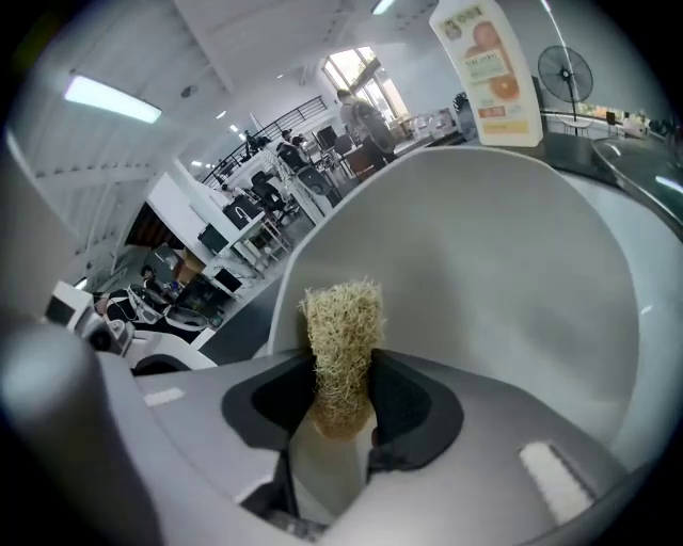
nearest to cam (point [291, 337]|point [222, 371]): point [222, 371]
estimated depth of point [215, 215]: 86.7 inches
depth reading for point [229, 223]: 95.6 inches
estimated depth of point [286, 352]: 3.6 inches
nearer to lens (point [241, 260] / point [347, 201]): point [347, 201]
